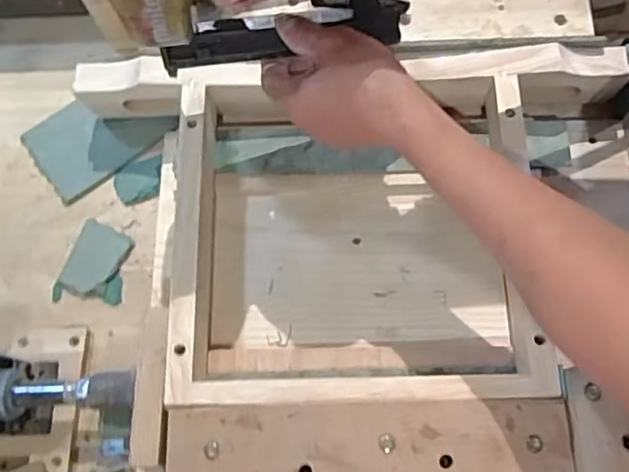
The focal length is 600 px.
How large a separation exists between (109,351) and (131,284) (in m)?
0.06

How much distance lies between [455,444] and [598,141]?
31.6 cm

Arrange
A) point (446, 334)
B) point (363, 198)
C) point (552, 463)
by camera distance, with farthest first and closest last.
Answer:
1. point (363, 198)
2. point (446, 334)
3. point (552, 463)

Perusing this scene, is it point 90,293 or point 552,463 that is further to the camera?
point 90,293

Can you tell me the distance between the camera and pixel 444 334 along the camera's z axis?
1.633 ft

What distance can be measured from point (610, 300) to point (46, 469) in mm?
442

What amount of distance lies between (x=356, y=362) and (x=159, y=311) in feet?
0.53

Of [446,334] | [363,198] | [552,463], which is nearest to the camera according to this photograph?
[552,463]

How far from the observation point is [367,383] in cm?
44.5

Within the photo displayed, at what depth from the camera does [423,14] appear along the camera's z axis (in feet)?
1.77

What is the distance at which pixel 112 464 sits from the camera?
499 mm

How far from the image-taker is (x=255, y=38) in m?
0.47

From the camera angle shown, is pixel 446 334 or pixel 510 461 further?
pixel 446 334

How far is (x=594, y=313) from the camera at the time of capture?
0.32 metres

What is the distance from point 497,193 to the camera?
0.37m

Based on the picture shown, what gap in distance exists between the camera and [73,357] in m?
0.53

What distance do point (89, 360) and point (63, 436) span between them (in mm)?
64

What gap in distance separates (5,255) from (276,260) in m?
0.25

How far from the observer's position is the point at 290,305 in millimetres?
521

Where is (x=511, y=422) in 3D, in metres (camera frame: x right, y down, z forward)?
(0.140, 0.132, 0.420)

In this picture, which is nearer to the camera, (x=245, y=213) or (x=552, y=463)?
(x=552, y=463)

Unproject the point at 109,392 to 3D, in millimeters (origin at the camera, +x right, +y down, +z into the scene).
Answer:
(-154, 118, 463)

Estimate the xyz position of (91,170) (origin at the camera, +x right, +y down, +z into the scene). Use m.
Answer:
(-0.213, -0.063, 0.593)
